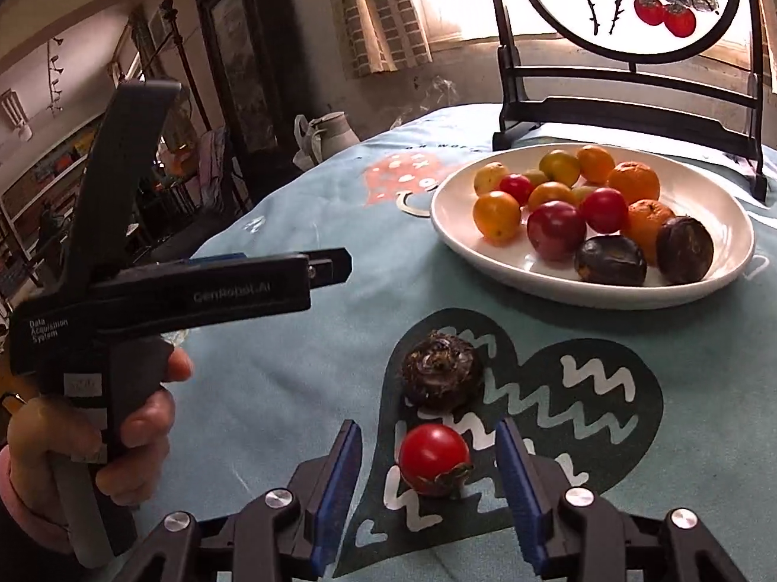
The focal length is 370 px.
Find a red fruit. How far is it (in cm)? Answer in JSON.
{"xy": [434, 453], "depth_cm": 13.5}
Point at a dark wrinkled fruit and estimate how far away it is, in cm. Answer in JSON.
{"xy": [684, 243], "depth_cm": 16.8}
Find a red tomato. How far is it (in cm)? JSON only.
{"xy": [519, 186], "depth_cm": 25.6}
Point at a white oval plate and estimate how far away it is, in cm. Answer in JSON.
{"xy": [690, 192], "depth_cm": 24.8}
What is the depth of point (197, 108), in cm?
146.7
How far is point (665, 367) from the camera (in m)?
0.16
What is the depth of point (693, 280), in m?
0.17
